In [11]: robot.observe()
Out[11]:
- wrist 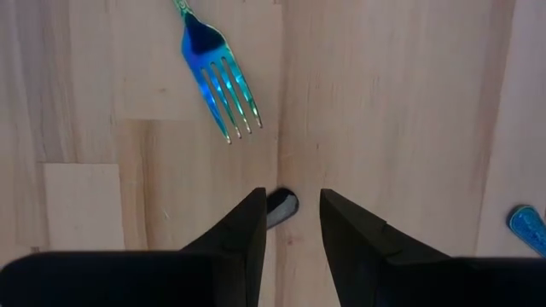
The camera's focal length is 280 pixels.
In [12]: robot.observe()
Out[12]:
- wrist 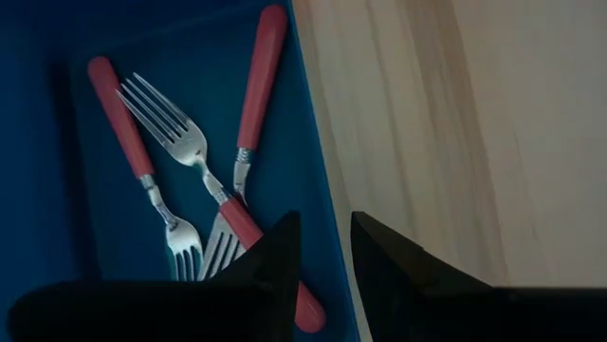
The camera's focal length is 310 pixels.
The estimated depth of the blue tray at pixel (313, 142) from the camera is 19.8 cm.
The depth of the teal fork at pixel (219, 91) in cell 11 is 15.6 cm.
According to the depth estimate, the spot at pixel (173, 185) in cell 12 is 20.9 cm from the camera.
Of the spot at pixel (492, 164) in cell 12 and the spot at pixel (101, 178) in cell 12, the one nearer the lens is the spot at pixel (492, 164) in cell 12.
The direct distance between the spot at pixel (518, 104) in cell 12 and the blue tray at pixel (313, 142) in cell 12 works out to 12.5 cm.
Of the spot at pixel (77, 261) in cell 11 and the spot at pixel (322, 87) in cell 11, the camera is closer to the spot at pixel (77, 261) in cell 11.
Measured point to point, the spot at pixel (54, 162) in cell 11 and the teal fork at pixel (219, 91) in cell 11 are 10.3 cm apart.
